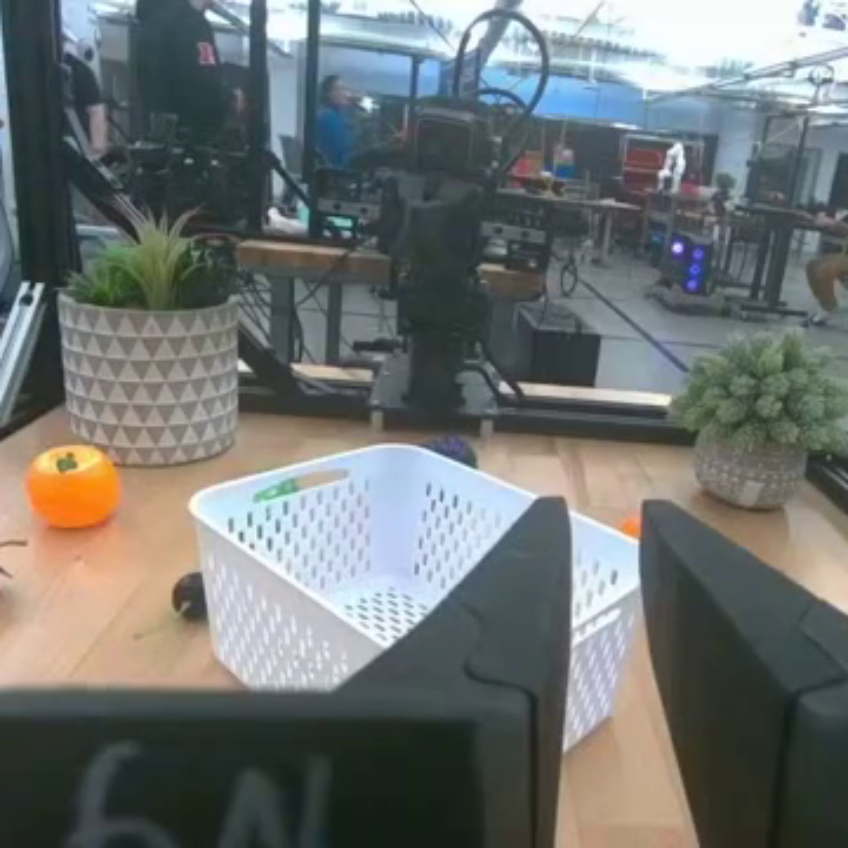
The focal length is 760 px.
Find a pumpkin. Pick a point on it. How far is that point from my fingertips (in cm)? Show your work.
Where the fingertips would meet: at (592, 548), depth ~ 10.9 cm
Pumpkin: at (74, 472), depth ~ 48.5 cm
Forward = object depth - fingertip depth = 48.5 - 10.9 = 37.6 cm
Right of the fingertips ~ -29.5 cm
Down from the fingertips ~ 1.6 cm
Straight-line distance = sqrt(forward**2 + right**2 + down**2) = sqrt(37.6**2 + (-29.5)**2 + 1.6**2) = 47.8 cm
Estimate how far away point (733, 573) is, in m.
0.08
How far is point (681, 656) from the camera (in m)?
0.09
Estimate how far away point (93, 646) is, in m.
0.39
